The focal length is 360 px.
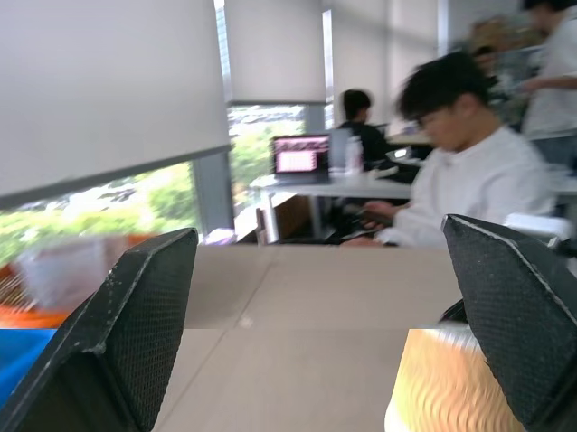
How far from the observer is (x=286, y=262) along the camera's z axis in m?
0.714

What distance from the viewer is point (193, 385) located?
391mm

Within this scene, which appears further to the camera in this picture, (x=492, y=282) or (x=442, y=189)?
(x=442, y=189)

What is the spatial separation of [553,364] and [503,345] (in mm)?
14

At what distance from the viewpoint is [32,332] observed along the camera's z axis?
30.6 centimetres

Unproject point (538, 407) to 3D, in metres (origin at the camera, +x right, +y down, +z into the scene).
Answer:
(0.047, 0.036, 0.066)

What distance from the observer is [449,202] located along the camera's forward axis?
91.2 cm

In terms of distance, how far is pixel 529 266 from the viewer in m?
0.068

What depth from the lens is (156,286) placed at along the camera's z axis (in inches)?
2.88

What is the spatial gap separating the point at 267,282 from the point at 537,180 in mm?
668

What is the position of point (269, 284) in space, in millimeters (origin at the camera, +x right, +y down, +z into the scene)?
(-33, 120, 623)

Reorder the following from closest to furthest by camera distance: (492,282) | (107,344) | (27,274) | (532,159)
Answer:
1. (107,344)
2. (492,282)
3. (27,274)
4. (532,159)

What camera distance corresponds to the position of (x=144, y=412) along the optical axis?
67 millimetres

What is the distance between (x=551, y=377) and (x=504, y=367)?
14 millimetres

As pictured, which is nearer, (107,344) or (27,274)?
(107,344)

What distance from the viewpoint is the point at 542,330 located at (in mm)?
65

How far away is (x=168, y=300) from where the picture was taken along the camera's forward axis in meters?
0.078

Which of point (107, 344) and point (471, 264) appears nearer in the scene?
point (107, 344)

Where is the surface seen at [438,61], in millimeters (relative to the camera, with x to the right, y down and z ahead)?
(381, -394, 897)

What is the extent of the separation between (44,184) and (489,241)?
103.0 cm

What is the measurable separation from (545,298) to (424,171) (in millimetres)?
1035

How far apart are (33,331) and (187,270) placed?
0.306m

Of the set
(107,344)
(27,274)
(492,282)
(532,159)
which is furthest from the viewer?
(532,159)
